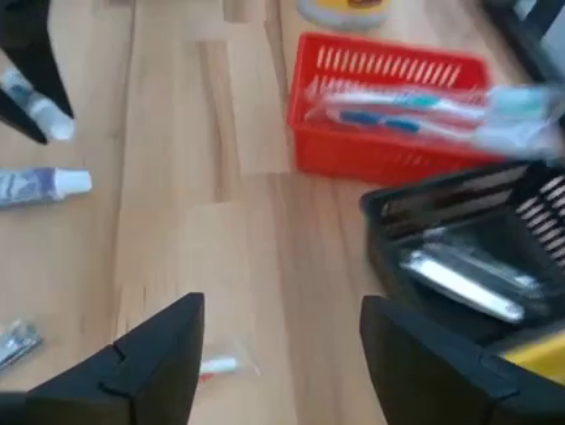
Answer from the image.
Someone wants to drag the black bin at [522, 207] to the white cap at [74, 183]. Do they drag it right or left in the picture?
A. right B. left
B. left
would the gripper's fingertips end up beyond the white cap at [74, 183] after going 40 cm forward?
A. Yes B. No
A. Yes
Would the fingertips overshoot the black bin at [522, 207] if the gripper advanced 30 cm?
A. No B. Yes
B. Yes
